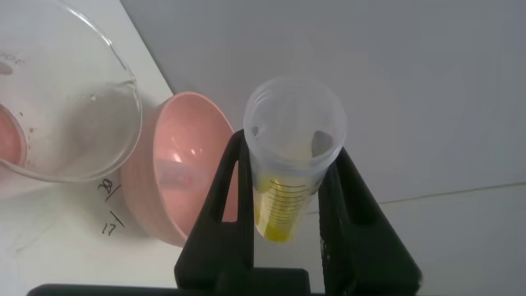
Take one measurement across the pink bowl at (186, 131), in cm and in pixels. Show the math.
Real size ≈ 13.5 cm
Edge pixels: (142, 227), (206, 98)
Size in pixels = √((206 - 142)² + (227 - 98)²) = 144 px
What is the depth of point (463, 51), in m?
0.27
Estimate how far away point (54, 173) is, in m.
0.19
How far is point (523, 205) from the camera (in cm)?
36.1
